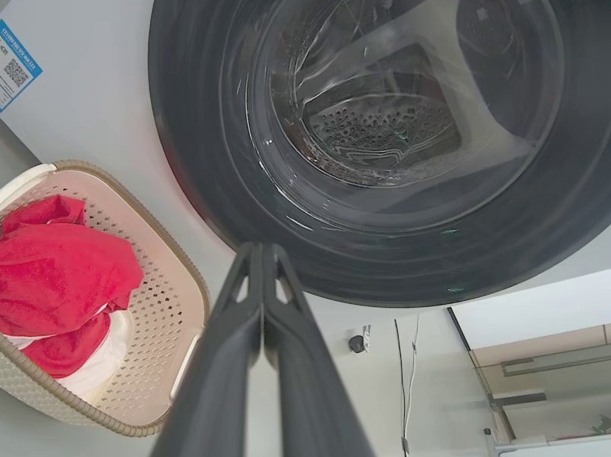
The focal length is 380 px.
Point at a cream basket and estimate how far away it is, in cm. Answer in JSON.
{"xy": [170, 299], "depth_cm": 51.1}
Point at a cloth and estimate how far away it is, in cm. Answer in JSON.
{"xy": [57, 274], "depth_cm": 36.1}
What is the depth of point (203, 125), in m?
0.385
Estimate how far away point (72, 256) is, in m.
0.377
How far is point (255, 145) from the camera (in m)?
0.415
